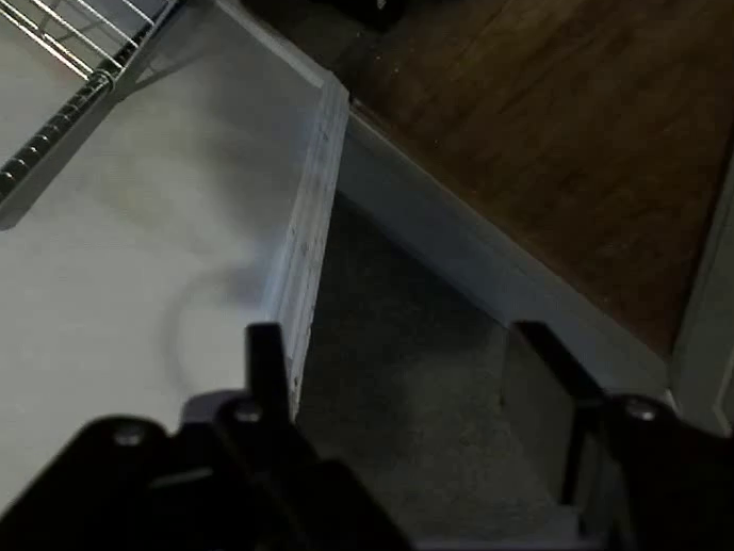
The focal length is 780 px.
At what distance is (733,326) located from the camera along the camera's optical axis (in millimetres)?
1466

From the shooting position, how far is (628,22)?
1.395 m

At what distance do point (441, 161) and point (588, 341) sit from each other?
554 millimetres

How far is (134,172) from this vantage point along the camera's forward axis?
2.611 feet

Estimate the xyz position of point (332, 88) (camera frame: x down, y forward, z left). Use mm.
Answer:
(-323, 1375, 62)

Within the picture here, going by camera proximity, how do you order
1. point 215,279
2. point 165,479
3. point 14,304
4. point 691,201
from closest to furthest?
point 165,479 < point 14,304 < point 215,279 < point 691,201

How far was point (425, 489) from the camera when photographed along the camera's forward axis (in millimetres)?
1631

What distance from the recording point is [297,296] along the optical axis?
83.4 cm

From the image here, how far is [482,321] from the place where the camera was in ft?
6.286

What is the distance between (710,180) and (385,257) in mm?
663

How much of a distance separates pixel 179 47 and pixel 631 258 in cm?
103.6

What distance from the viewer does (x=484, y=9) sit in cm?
140.2

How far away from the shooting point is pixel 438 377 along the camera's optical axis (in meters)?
1.764

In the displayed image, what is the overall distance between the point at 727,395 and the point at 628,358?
34.8 cm

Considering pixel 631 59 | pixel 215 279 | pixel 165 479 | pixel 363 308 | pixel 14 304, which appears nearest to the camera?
pixel 165 479

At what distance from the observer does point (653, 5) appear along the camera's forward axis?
4.513 feet

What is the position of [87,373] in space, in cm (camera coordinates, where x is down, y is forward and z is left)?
(7.5, 57.4, 21.3)

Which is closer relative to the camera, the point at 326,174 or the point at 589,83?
the point at 326,174

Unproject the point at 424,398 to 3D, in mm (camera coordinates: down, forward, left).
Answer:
(267, 1724, -121)

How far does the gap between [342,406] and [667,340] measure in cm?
73.0

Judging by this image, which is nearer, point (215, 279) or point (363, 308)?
point (215, 279)

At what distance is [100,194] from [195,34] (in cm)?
48.9

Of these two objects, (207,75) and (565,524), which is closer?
(207,75)
